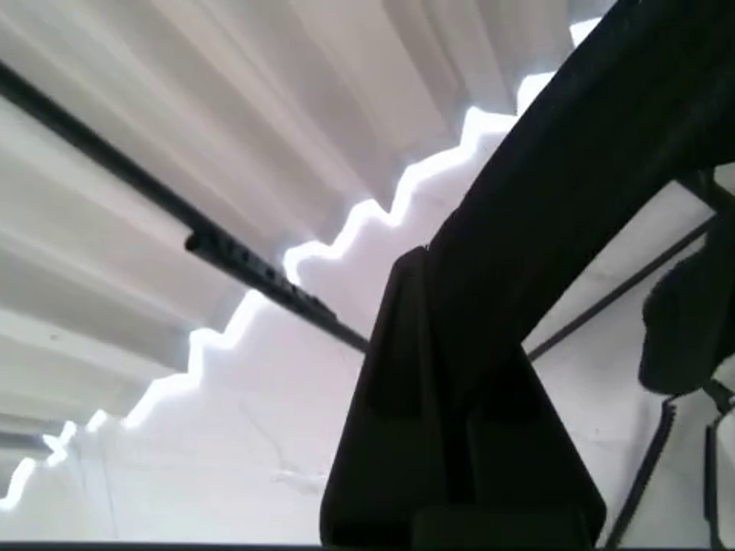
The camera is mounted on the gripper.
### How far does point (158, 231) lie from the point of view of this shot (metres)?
Point (158, 231) sits about 1.129 metres away.

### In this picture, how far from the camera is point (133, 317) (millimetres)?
Point (133, 317) sits about 1262 millimetres away.

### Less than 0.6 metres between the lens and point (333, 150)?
No

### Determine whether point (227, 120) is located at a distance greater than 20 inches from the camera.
Yes

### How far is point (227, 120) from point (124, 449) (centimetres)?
Estimated: 95.1 centimetres.

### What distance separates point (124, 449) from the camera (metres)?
Close to 1.384 metres.

